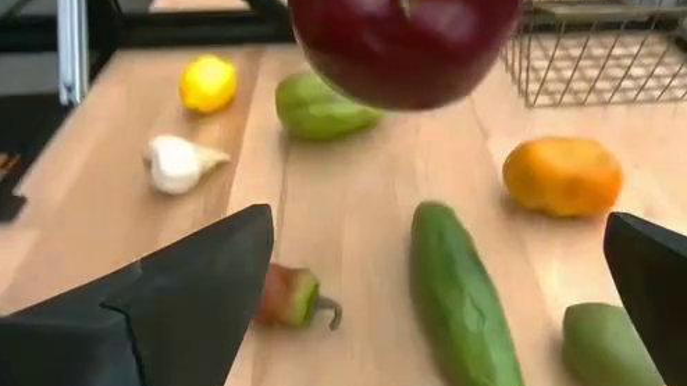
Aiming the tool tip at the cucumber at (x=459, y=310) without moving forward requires 0.9 inches to the right and 5.0 inches down.
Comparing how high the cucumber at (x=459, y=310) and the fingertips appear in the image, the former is lower.
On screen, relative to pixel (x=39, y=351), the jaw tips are higher.
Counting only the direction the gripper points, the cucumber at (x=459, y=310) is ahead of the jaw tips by 4.7 inches.
